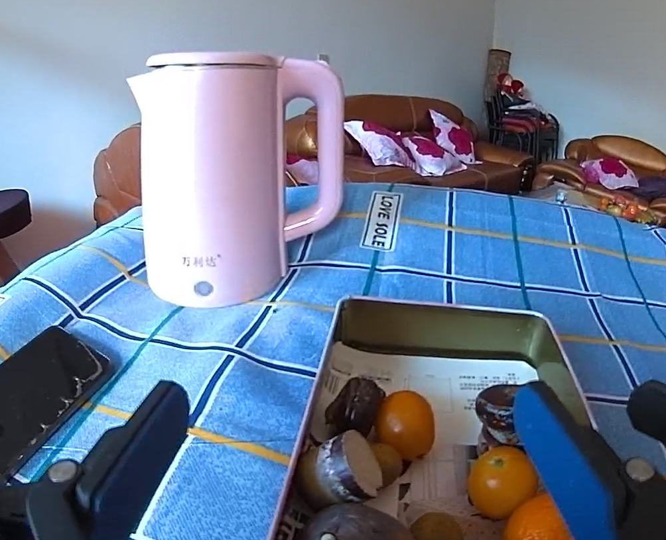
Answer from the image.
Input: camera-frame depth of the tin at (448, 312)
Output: 27.2 cm
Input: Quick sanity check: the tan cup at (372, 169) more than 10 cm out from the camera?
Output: This photo doesn't show any tan cup.
